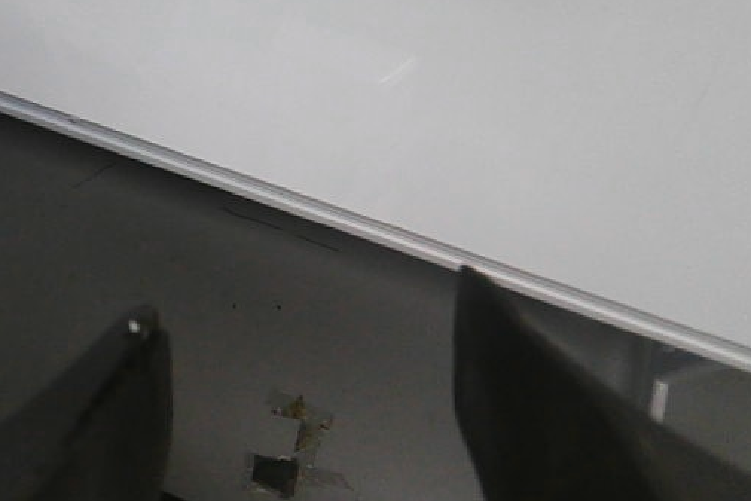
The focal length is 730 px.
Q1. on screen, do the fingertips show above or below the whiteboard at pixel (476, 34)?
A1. Below.

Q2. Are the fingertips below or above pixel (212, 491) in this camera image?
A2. Above.

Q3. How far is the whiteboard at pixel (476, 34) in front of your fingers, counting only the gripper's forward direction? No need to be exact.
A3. Around 0.27m.

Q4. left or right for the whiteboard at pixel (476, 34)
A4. Right.

